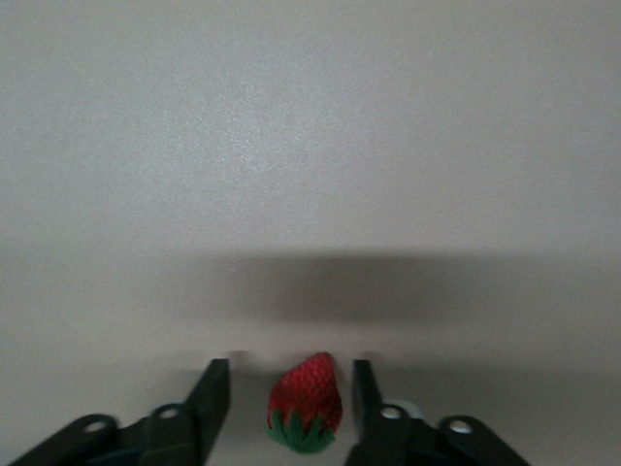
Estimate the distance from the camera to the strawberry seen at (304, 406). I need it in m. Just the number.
0.147
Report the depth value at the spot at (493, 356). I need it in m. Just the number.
0.169
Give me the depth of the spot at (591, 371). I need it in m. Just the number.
0.169
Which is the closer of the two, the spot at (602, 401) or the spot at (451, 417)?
spot at (451, 417)
